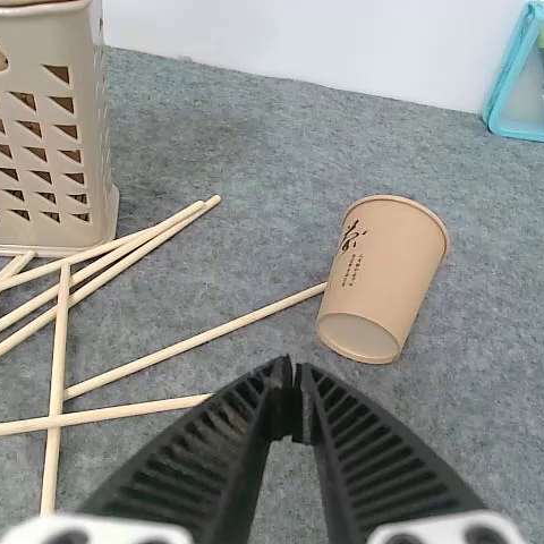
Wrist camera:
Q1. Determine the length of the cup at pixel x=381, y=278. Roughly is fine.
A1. 11 cm

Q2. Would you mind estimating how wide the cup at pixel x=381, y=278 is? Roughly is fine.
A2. 6 cm

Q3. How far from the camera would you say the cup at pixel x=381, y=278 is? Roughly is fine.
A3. 30 cm

